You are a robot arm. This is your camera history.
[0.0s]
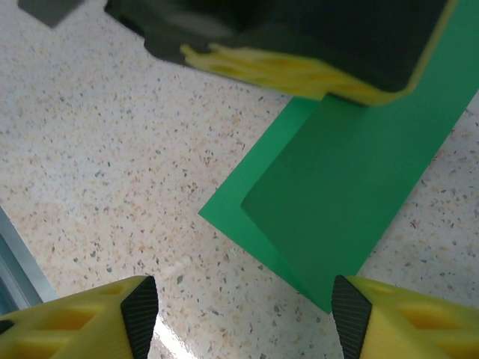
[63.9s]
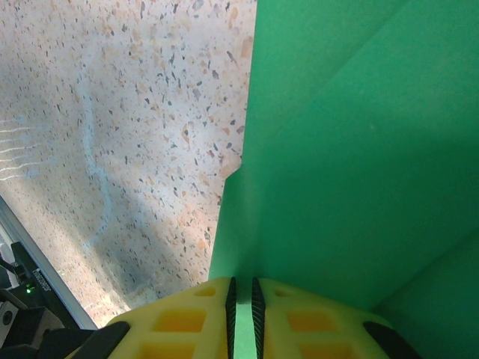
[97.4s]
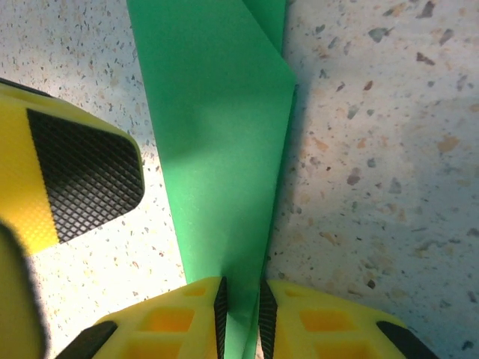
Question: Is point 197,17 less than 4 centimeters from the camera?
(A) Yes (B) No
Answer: (B)

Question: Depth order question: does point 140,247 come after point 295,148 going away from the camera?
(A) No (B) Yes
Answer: (B)

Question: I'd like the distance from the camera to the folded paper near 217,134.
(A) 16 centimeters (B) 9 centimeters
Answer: (B)

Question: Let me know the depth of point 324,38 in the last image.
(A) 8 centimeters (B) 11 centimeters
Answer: (A)

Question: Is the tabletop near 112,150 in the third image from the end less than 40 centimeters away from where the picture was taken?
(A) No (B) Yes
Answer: (B)

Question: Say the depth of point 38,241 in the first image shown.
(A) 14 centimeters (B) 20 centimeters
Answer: (B)

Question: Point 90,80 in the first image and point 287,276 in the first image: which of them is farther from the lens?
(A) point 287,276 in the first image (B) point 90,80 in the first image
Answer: (B)

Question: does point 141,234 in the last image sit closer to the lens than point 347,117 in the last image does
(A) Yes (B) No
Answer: (B)

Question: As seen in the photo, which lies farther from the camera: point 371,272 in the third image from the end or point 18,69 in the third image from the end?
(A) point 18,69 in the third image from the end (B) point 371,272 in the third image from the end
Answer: (A)

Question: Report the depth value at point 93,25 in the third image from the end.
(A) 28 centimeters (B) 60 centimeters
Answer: (A)

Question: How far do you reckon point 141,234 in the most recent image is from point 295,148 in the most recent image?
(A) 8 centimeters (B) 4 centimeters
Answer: (A)

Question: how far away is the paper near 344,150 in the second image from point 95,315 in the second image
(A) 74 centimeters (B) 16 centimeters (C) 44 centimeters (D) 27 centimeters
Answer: (D)

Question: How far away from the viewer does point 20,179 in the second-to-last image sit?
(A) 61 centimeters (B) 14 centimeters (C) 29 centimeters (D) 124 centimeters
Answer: (C)

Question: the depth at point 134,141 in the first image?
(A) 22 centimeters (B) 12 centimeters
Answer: (A)

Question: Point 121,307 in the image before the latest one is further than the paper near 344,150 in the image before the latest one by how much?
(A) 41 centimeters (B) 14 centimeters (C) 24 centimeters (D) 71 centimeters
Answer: (B)

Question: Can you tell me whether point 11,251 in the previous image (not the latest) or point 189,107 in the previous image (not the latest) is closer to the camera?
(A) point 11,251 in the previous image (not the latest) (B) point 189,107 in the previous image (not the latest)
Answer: (B)

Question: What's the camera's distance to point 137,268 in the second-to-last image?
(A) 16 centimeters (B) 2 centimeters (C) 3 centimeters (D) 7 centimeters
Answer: (A)

